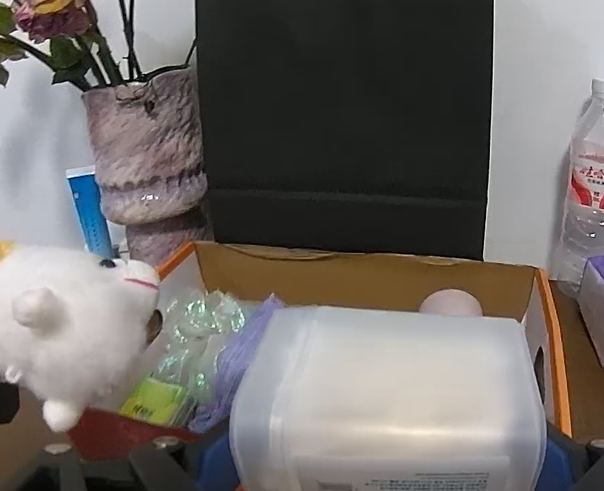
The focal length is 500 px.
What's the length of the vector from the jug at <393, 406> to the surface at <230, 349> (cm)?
Roughly 25.1 centimetres.
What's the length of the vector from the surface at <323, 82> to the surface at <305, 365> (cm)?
Roughly 31.6 centimetres.
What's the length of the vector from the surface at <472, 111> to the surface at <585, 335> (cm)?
Roughly 23.3 centimetres.
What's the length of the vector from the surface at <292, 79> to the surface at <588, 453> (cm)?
Roughly 37.1 centimetres.
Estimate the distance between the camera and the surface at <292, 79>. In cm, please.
Roughly 40.2 centimetres.
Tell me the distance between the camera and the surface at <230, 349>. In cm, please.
Roughly 34.8 centimetres.
